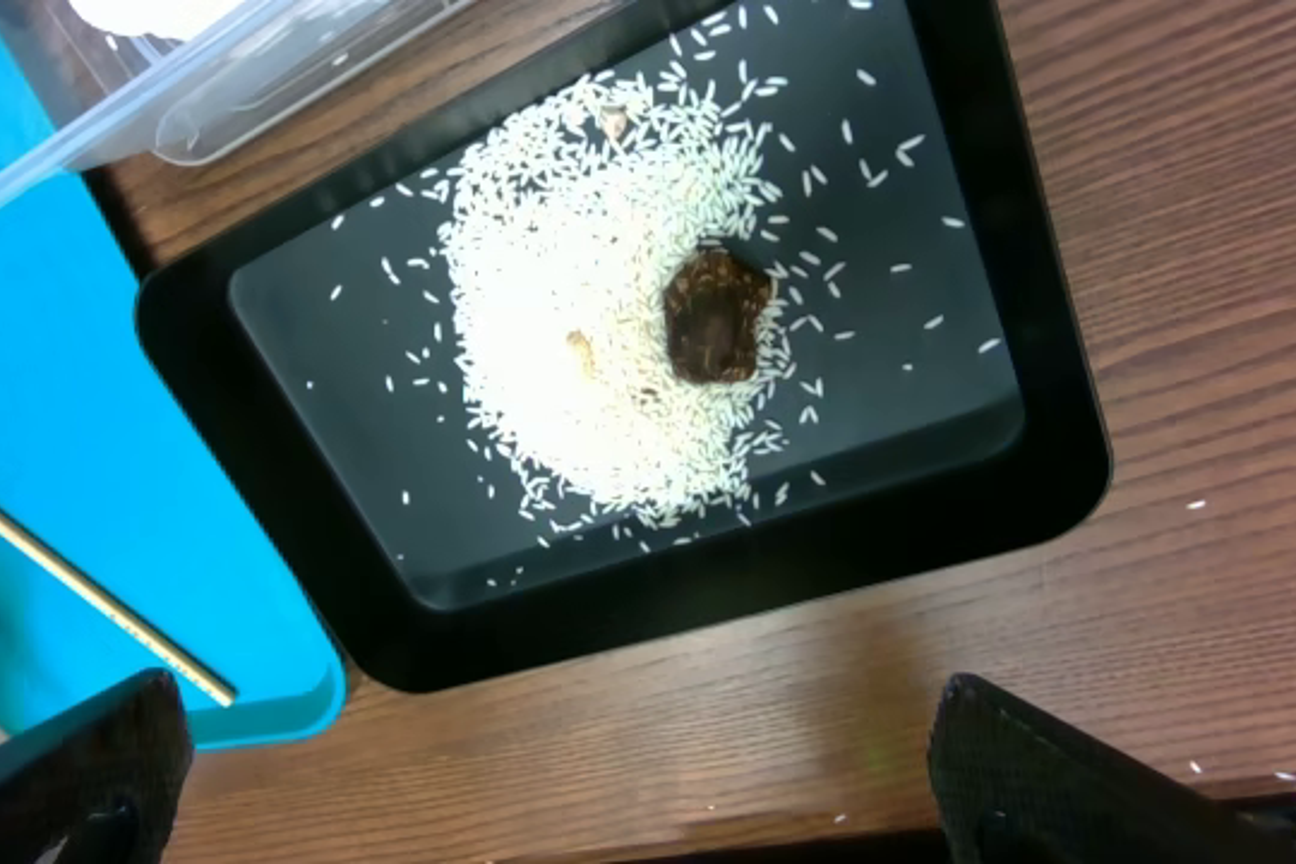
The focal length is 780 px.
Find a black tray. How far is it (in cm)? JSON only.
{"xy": [349, 387], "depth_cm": 30.3}
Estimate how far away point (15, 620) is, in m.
0.41
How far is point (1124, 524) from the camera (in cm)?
26.5
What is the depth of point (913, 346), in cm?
25.2
